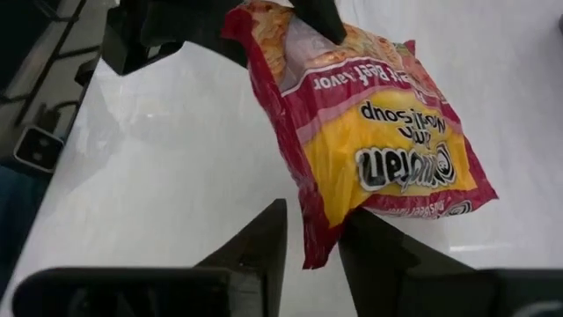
- How far away from the viewer does pixel 46,60 sit?
- 211.5 cm
- does the camera sit more than 24 cm from pixel 164,28
- no
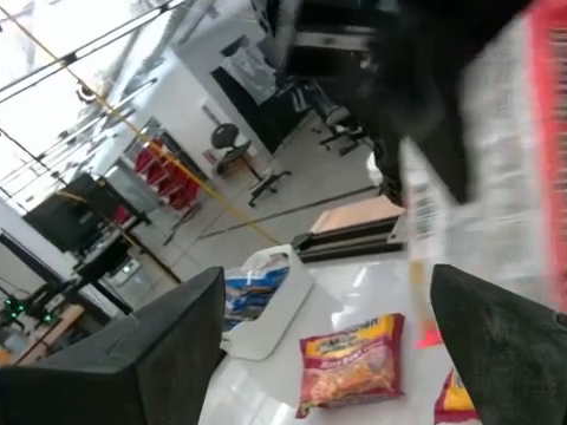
- How far away from the viewer does pixel 555,44 sit?
- 12.4 cm
- does the camera sit more than 200 cm from pixel 27,268
- yes
